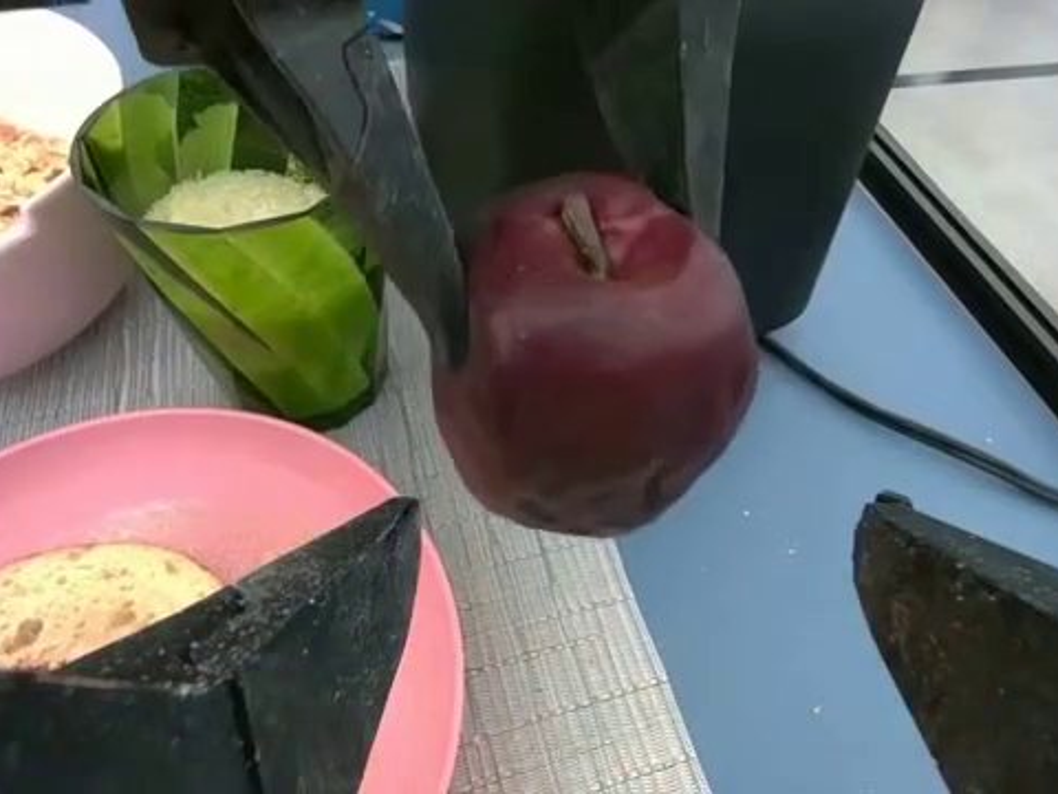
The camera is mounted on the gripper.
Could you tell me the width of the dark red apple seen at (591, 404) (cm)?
Around 5.3 centimetres, I'd say.
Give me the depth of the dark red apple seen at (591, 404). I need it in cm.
About 11.8 centimetres.
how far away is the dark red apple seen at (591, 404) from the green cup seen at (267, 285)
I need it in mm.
Close to 132 millimetres.
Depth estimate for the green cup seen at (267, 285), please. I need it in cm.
20.7 centimetres, roughly.
